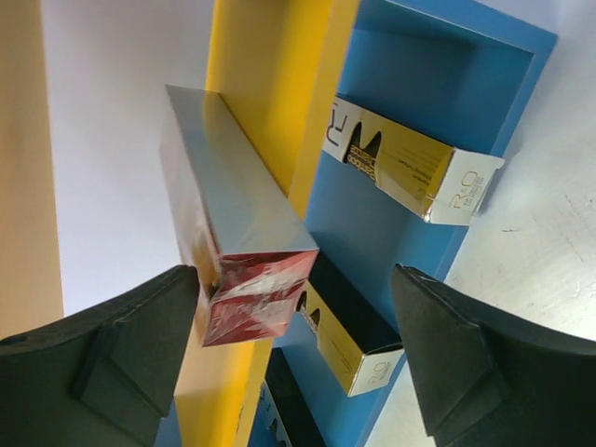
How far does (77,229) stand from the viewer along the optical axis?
497mm

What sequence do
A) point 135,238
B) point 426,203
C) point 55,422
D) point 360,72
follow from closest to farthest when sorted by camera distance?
point 55,422 < point 426,203 < point 360,72 < point 135,238

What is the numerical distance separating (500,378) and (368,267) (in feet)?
0.856

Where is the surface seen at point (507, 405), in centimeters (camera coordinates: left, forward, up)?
(-4.1, 7.0, -3.5)

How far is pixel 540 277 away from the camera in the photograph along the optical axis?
20.8 centimetres

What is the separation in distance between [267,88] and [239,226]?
9.0 centimetres

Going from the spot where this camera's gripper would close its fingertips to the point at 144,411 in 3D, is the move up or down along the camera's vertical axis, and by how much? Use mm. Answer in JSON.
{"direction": "down", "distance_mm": 34}

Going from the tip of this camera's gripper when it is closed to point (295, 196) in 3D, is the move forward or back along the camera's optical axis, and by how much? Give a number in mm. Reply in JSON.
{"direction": "forward", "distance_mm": 31}

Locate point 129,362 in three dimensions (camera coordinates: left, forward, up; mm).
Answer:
(42, 92, -36)

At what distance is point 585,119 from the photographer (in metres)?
0.189

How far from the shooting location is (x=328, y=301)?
32.2 cm

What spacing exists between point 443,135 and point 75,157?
0.405 meters

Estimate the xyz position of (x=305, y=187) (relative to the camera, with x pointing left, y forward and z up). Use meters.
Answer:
(-0.005, 0.181, 0.017)

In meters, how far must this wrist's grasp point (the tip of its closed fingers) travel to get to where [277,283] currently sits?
0.009

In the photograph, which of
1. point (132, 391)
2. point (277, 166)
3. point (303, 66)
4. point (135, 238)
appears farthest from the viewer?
point (135, 238)

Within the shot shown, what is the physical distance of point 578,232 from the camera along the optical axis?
19.1 centimetres

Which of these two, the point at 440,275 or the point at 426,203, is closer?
the point at 426,203

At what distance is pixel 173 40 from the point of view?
1.287 feet

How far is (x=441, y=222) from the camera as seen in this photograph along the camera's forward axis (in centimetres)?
22.0

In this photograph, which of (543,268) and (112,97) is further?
(112,97)

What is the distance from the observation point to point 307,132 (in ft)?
0.550

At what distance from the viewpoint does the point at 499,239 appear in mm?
230

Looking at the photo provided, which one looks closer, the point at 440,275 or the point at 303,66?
the point at 303,66

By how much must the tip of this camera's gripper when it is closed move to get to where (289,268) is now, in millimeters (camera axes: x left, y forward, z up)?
(0, 2, 0)

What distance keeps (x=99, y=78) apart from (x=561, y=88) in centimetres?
41.3

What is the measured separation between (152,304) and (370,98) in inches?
11.15

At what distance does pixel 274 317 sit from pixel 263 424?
35.1 cm
